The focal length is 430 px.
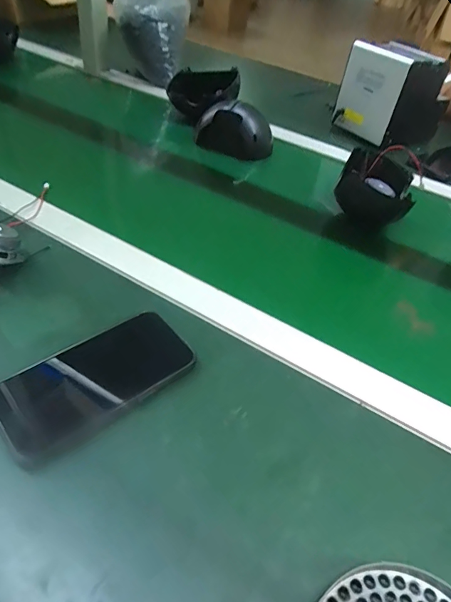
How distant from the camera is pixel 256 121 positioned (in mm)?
672

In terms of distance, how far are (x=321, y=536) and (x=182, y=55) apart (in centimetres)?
88.9

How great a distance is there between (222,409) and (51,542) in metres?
0.138

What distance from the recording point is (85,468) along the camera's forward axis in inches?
11.59

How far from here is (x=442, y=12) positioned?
2220mm

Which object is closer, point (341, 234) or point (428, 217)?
point (341, 234)

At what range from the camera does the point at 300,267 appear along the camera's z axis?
2.066 ft

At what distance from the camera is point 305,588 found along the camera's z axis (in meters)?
0.261

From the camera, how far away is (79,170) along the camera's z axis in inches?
38.76

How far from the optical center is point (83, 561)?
258 mm

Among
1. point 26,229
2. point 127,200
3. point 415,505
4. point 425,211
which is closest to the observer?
point 415,505

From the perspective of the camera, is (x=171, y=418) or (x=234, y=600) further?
(x=171, y=418)

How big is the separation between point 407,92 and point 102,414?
0.691 m

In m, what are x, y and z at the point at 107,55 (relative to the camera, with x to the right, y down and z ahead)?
(-0.243, -0.510, 0.885)

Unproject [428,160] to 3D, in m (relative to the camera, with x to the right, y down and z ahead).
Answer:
(0.463, -0.321, 0.954)

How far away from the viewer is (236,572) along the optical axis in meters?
0.263

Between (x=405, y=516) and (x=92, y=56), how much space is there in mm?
915

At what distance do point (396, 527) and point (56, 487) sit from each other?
0.747 feet

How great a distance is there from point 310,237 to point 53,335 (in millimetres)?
370

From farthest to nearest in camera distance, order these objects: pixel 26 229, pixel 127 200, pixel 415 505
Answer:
pixel 127 200
pixel 26 229
pixel 415 505

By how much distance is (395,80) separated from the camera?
671 mm

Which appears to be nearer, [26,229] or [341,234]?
[26,229]

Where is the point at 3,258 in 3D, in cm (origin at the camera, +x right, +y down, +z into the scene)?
(-20.7, -4.0, 40.9)
